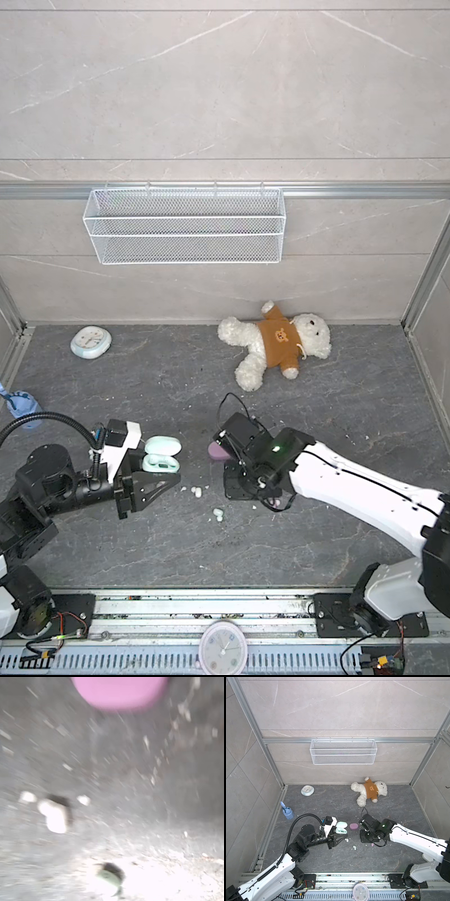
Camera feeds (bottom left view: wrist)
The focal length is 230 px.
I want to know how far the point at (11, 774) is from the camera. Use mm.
Its depth is about 215 mm.

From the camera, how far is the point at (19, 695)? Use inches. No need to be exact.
I'd say 8 in.

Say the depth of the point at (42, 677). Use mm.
The point at (42, 677) sits about 199 mm away.

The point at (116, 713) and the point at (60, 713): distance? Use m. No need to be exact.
That's roughly 0.05 m.

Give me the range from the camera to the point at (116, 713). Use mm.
Roughly 180 mm.

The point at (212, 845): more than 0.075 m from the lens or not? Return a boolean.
True

